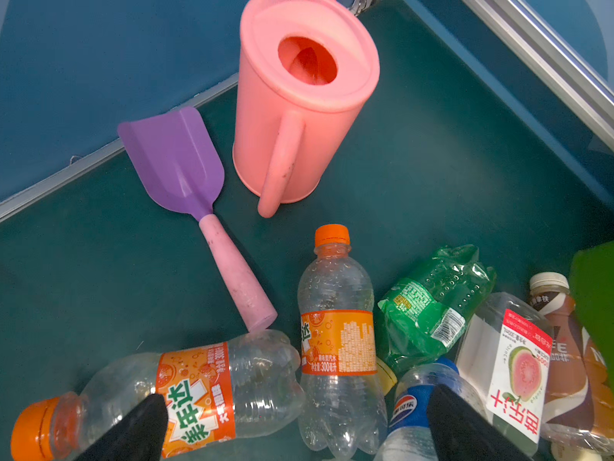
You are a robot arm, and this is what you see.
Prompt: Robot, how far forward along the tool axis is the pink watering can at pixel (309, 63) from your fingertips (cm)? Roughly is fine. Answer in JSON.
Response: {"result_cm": 16}

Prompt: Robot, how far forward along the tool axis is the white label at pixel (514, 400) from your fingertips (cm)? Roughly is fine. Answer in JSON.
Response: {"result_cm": 8}

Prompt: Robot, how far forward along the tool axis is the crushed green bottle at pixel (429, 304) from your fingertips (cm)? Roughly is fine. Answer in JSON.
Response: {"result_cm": 13}

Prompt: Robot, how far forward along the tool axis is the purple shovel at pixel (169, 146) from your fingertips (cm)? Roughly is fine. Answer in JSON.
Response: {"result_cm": 19}

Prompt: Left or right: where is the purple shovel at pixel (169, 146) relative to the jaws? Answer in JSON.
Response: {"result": "left"}

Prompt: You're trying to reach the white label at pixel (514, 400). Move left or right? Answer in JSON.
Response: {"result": "right"}

